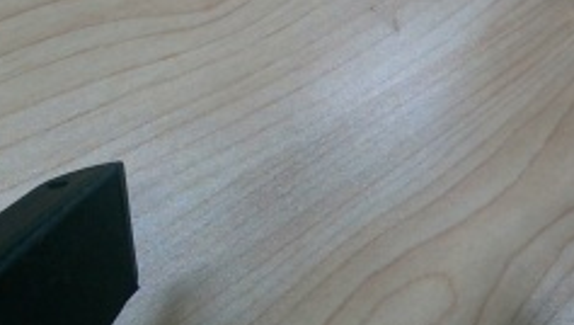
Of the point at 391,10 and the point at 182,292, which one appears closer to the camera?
the point at 182,292

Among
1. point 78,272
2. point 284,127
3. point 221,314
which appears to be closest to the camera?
point 78,272

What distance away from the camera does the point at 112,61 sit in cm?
13.7

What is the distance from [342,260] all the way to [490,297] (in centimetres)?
3.3

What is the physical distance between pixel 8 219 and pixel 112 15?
3.48 inches

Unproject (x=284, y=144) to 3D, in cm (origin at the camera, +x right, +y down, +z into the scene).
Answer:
(0.0, -0.4, 12.6)

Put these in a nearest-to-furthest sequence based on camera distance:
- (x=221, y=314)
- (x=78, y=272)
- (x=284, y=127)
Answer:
(x=78, y=272) < (x=221, y=314) < (x=284, y=127)

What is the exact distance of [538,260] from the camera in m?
0.113

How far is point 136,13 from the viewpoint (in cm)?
14.5

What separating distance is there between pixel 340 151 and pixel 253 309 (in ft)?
0.137

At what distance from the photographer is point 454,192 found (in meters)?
0.120

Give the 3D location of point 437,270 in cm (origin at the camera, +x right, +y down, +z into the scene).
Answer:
(3.3, 2.4, 11.2)

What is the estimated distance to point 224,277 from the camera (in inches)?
4.39

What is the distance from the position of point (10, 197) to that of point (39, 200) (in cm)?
5.2

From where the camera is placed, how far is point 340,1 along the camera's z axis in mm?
148

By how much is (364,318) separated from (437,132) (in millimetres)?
50

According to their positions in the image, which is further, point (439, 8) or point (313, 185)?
point (439, 8)

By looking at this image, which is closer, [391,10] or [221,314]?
[221,314]

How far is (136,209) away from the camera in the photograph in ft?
0.389

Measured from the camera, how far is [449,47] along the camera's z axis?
0.462 feet

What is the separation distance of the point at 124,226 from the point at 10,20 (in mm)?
88

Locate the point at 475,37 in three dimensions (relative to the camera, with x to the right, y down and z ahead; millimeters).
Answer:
(53, -35, 143)

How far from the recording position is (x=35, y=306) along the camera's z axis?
0.065 meters
